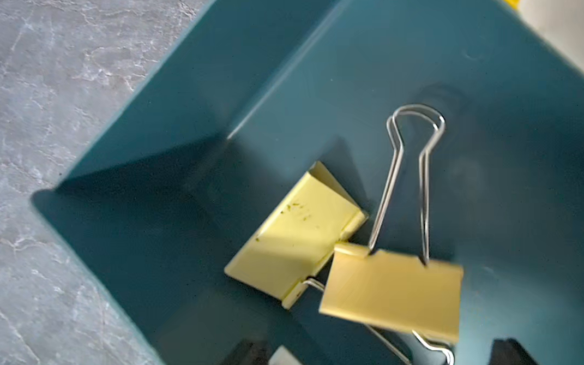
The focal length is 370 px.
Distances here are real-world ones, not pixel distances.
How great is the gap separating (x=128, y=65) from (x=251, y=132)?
0.386 ft

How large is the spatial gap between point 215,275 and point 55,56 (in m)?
0.212

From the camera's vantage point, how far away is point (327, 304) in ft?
0.562

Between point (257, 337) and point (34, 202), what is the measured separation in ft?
0.348

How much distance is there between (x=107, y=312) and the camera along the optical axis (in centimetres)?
29.2

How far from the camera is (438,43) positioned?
0.176 metres

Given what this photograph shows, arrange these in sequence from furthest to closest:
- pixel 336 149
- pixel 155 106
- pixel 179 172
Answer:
1. pixel 179 172
2. pixel 336 149
3. pixel 155 106

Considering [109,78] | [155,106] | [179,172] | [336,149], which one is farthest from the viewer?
[109,78]

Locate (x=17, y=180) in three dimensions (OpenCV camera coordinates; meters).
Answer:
(-0.190, -0.003, 0.318)

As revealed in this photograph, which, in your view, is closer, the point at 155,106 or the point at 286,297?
the point at 155,106

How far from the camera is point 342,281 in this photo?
6.81 inches

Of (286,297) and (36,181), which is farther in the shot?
(36,181)

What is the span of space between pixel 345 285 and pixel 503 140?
103mm

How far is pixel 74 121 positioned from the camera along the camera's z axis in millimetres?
303

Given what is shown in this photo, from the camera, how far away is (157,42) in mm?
282

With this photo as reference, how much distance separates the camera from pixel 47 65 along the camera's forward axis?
1.024ft

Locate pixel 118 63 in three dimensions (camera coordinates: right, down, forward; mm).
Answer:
(-118, -81, 292)

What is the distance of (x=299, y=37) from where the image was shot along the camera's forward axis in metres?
0.206

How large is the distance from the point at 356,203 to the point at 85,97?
0.217 meters

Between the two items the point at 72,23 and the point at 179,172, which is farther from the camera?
the point at 72,23

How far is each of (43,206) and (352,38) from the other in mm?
156

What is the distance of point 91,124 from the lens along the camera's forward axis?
29.8 centimetres

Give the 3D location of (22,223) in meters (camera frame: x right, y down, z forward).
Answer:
(-0.185, 0.025, 0.317)
